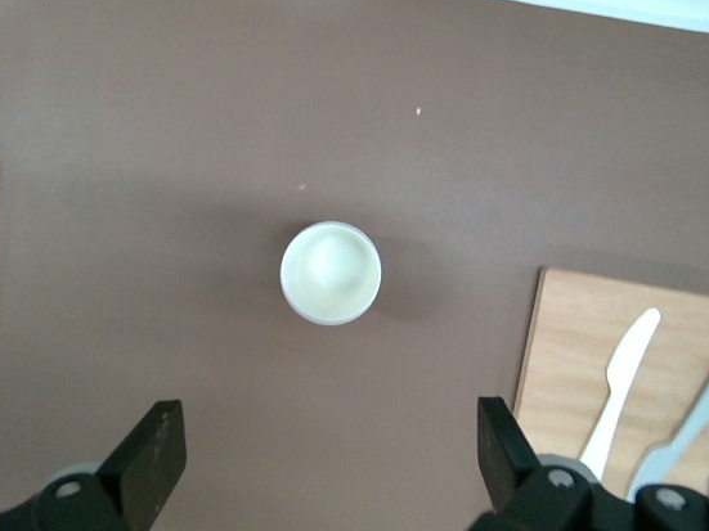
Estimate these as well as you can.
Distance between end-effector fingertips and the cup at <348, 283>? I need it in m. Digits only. 0.264
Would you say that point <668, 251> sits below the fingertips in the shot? no
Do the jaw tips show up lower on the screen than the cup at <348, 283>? yes
